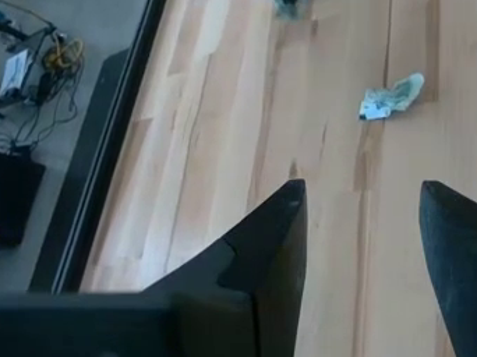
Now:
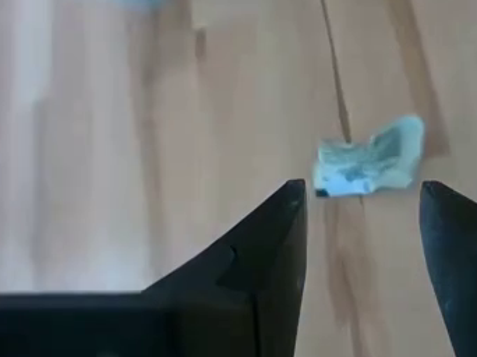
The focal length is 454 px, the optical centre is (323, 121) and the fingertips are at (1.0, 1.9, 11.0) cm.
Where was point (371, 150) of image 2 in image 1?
[393, 91]
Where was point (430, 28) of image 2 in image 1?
[445, 32]
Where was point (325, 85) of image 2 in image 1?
[379, 58]
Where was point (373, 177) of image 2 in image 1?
[391, 106]
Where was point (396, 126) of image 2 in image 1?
[410, 79]
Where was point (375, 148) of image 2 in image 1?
[396, 90]
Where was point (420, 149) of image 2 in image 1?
[419, 91]
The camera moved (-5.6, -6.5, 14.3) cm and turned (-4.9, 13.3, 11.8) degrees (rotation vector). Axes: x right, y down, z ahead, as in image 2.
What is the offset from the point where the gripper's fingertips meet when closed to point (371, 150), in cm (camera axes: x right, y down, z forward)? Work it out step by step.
Match in image 1: (393, 91)
Lens distortion: small
Corrected for the turn = (393, 91) rotated by (4.9, -13.3, -11.8) degrees = (276, 49)
Parallax in y = 49 − 150 = -101 px
Pixels from centre = 49 − 121 = -72 px
Depth = (focal length × move down − pixels from centre × move ahead) ÷ parallax = (454 × (-6.5) − (-72) × 14.3) ÷ (-101) = (-2951 − (-1029.6)) ÷ (-101) = -1921.4 ÷ (-101) = 19.0 cm
Right of the camera = (x − centre x) × depth ÷ focal length = (371 − 323) × 19.0 ÷ 454 = 2.0 cm
Down from the camera = (y − centre y) × depth ÷ focal length = (150 − 121) × 19.0 ÷ 454 = 1.2 cm
From the fingertips = (right, down, depth) − fingertips = (2.0, 1.2, 19.0) − (1.0, 1.9, 11.0) = (1.0, -0.7, 8.0) cm
If I closed now, would that point be between the fingertips? no
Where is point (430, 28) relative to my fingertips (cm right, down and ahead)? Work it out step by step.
Match in image 1: (445, 32)
Lens distortion: small
Corrected for the turn = (445, 32) rotated by (4.9, -13.3, -11.8) degrees = (315, -18)
Parallax in x = 315 − 430 = -115 px
Pixels from centre = 315 − 323 = -8 px
Depth = (focal length × move right − pixels from centre × move ahead) ÷ parallax = (454 × (-5.6) − (-8) × 14.3) ÷ (-115) = (-2542.4 − (-114.4)) ÷ (-115) = -2428 ÷ (-115) = 21.1 cm
Right of the camera = (x − centre x) × depth ÷ focal length = (430 − 323) × 21.1 ÷ 454 = 5.0 cm
Down from the camera = (y − centre y) × depth ÷ focal length = (28 − 121) × 21.1 ÷ 454 = -4.3 cm
From the fingertips = (right, down, depth) − fingertips = (5.0, -4.3, 21.1) − (1.0, 1.9, 11.0) = (4.0, -6.2, 10.1) cm
If I closed now, would that point be between the fingertips? no
